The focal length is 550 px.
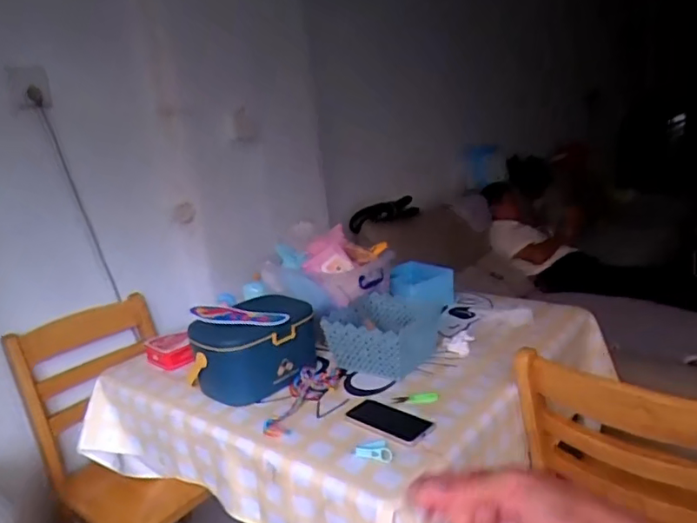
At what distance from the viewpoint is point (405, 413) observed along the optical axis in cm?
107.8

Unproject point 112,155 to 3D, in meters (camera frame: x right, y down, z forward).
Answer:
(-0.766, -0.345, 1.773)

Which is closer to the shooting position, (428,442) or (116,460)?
(428,442)

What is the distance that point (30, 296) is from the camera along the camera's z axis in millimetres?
1752

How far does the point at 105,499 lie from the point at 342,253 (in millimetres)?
900

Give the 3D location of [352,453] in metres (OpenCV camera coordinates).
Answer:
(0.007, 0.338, 0.958)

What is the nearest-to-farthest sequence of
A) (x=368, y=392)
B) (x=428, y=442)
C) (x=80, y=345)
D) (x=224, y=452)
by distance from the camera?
(x=428, y=442)
(x=224, y=452)
(x=368, y=392)
(x=80, y=345)

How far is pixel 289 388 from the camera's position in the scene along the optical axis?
121.1 centimetres

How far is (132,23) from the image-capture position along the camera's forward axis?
1375mm

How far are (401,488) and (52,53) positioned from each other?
4.594 ft

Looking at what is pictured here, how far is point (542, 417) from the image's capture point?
115.9 centimetres

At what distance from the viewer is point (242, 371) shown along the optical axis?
118.0cm

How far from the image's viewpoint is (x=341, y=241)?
1462 mm

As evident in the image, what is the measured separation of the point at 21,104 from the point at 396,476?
1336 mm

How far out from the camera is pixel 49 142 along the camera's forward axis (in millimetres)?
1523

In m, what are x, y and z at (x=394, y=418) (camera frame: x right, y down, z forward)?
(0.091, 0.306, 1.064)

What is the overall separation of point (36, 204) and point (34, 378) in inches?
19.93

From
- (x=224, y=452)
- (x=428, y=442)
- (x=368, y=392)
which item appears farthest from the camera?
(x=368, y=392)

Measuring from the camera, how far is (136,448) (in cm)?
136.1

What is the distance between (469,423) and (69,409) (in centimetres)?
120.2

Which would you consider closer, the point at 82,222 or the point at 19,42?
the point at 19,42

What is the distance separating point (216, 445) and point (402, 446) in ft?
1.254
